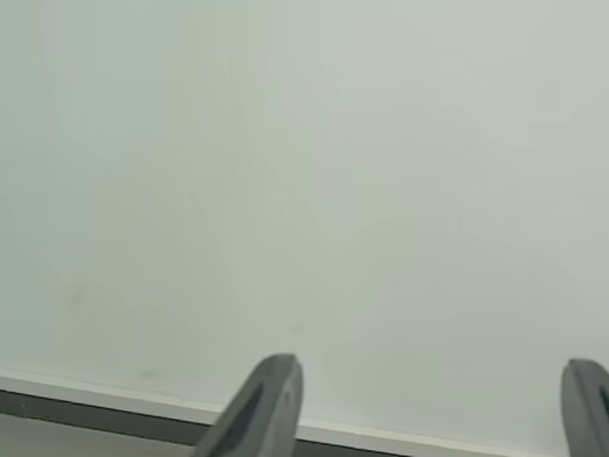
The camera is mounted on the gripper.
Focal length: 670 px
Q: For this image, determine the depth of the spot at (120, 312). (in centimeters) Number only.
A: 86.3
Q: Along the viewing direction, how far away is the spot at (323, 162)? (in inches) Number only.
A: 28.3
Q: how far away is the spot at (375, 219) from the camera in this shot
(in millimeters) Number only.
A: 718
